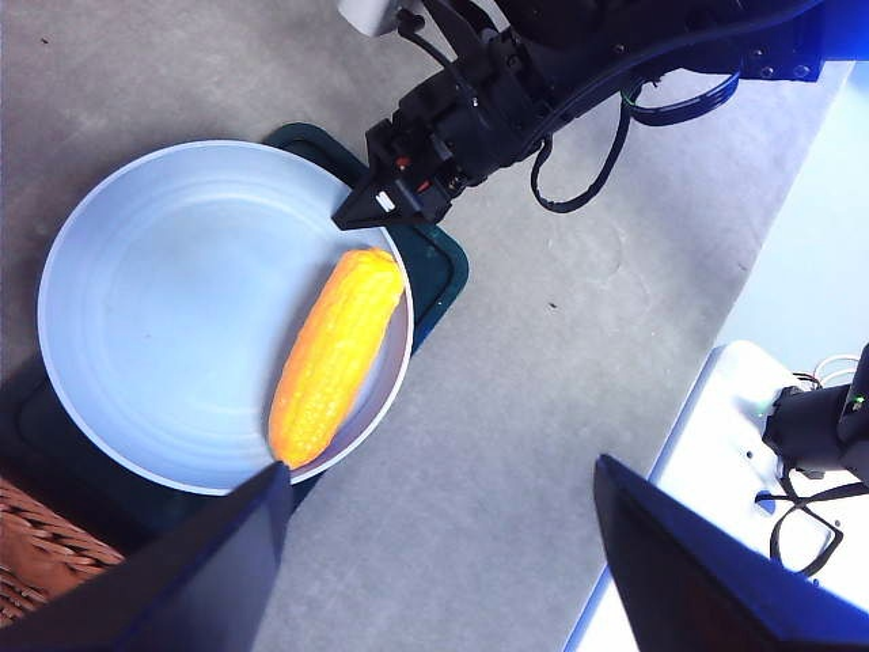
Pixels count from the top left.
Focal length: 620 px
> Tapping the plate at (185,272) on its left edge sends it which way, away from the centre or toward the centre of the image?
Toward the centre
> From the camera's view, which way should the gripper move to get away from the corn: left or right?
Right
